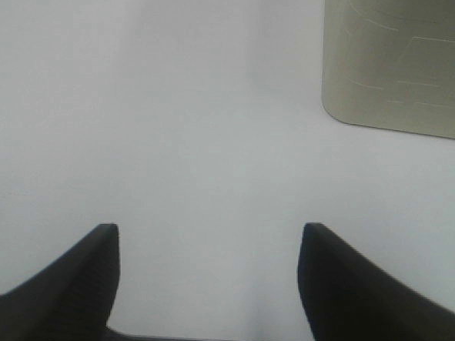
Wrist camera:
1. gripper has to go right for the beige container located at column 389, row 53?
Yes.
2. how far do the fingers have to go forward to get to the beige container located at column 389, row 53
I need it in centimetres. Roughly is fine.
Approximately 23 centimetres.
